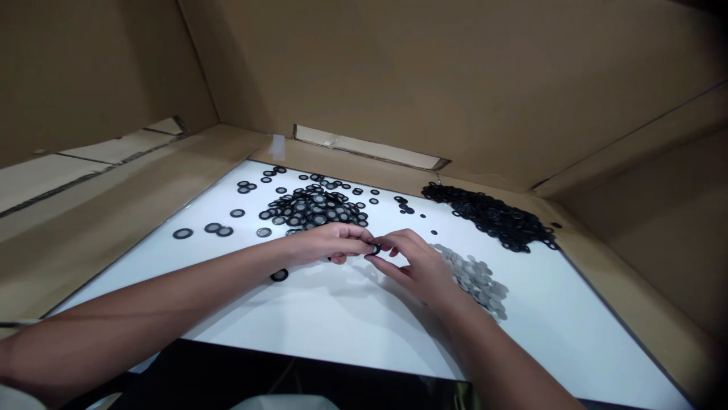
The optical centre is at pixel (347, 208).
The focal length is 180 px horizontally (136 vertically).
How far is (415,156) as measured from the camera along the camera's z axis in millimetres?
643

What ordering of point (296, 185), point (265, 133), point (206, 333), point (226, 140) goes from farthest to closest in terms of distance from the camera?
point (265, 133)
point (226, 140)
point (296, 185)
point (206, 333)

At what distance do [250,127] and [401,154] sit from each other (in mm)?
502

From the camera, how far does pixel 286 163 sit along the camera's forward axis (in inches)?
18.69

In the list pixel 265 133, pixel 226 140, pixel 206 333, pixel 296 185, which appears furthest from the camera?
pixel 265 133

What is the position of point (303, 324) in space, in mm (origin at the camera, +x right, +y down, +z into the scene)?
(-55, 191, 222)

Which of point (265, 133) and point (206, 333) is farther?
point (265, 133)

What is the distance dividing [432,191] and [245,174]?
1.602 feet

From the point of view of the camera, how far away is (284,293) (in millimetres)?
248

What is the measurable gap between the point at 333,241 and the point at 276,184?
0.902ft

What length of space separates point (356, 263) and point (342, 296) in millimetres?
66

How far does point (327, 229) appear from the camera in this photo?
0.245 m

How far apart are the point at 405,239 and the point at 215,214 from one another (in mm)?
328

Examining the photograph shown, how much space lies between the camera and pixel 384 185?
1.617ft

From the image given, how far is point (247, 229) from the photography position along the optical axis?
12.30 inches

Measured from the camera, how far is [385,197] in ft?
1.493

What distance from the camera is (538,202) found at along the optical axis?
61.8 cm

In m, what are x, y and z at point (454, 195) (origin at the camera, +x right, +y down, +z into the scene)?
(0.292, -0.049, 0.493)

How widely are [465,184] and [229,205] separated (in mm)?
677

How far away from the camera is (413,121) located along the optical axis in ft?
1.535

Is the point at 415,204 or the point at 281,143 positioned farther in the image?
the point at 281,143

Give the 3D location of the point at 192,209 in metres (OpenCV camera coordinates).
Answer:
(-0.278, 0.001, 0.321)
